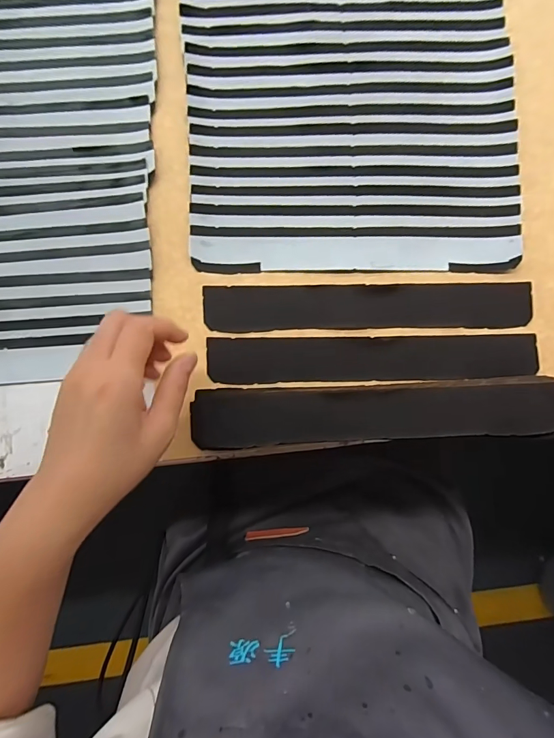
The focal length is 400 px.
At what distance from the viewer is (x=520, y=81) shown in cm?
33.0

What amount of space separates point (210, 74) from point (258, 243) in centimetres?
14.2

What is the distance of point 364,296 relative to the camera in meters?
0.323

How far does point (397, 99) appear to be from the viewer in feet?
1.105

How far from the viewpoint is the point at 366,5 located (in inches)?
13.35

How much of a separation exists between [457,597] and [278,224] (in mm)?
446

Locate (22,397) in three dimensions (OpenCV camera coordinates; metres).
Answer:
(-0.203, 0.024, 0.321)

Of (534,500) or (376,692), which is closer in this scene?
(376,692)

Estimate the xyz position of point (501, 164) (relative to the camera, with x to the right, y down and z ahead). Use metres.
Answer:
(0.182, -0.166, 0.332)

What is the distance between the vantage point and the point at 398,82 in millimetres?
338

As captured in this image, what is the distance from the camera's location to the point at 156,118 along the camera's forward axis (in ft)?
1.085

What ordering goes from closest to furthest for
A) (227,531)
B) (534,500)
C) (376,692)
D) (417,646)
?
(376,692) < (417,646) < (227,531) < (534,500)

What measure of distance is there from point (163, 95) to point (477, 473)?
107.6 centimetres

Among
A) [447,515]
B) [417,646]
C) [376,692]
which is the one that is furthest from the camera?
[447,515]

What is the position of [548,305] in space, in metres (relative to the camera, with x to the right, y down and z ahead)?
(0.217, -0.050, 0.322)

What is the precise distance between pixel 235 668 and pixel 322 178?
1.133ft

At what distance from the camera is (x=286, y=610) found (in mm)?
264

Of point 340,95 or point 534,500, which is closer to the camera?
point 340,95

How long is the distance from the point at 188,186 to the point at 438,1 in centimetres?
25.8

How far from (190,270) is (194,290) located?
0.053 feet

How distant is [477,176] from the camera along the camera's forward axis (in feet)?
1.093

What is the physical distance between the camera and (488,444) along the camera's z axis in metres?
1.060

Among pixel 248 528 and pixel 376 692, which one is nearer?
pixel 376 692
